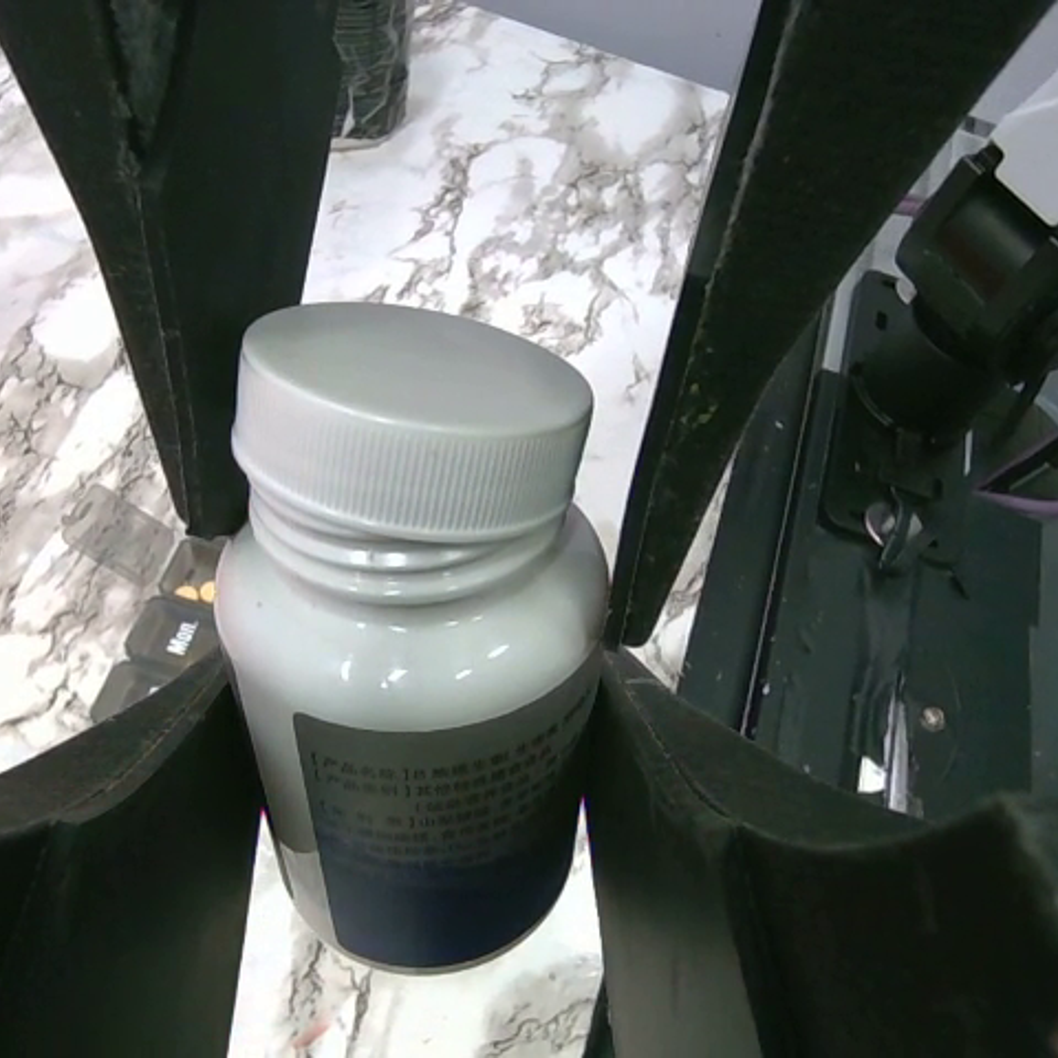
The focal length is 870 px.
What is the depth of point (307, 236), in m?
0.115
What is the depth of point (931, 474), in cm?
44.6
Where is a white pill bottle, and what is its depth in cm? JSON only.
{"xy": [411, 605], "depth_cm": 9.0}
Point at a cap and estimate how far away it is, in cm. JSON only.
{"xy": [417, 424], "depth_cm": 7.8}
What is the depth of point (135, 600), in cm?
36.2
